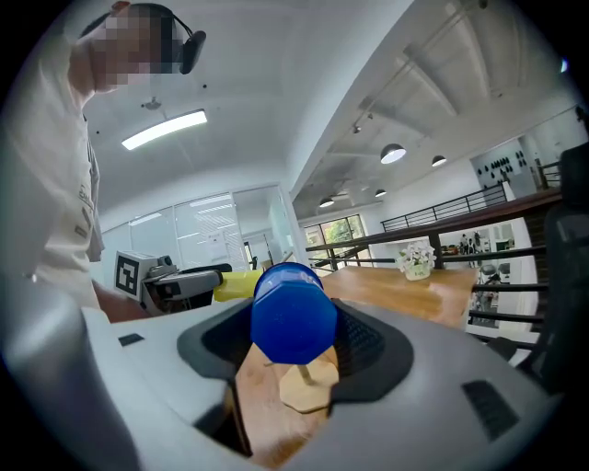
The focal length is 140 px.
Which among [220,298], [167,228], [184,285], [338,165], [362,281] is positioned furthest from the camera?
[338,165]

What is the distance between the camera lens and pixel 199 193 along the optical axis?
7.622 ft

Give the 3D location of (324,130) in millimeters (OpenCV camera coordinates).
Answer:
(318, -1099, 1275)

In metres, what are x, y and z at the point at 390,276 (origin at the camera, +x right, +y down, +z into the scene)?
(0.572, 0.263, 0.712)

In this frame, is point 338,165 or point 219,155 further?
point 338,165

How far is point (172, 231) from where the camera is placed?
205.5 centimetres

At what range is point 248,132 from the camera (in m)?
2.531

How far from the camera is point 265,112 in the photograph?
2.154 metres

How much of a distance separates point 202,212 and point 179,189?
795 millimetres

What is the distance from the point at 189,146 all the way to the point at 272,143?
1.869 metres

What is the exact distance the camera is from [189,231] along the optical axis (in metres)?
2.156

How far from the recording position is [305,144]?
176.1cm

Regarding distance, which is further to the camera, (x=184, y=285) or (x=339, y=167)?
(x=339, y=167)

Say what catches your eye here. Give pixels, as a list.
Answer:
- plain blue tapered cup (293, 314)

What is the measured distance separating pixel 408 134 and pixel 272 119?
14.847 ft

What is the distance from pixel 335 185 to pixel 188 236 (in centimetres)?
622.7

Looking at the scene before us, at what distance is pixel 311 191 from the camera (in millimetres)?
6245

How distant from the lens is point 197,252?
84.13 inches
